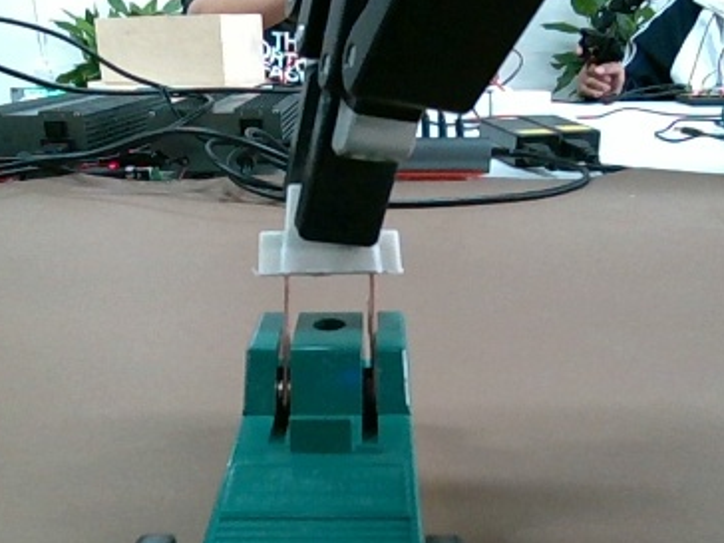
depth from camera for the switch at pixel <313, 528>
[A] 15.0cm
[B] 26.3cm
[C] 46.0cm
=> [A]
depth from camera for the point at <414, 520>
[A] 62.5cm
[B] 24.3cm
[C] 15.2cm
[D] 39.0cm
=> [C]
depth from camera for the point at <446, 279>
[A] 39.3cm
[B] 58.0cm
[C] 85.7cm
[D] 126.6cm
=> [A]
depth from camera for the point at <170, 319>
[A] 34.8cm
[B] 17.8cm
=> [A]
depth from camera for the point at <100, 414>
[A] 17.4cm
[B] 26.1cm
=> [B]
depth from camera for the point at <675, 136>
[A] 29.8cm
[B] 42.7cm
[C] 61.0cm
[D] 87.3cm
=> [D]
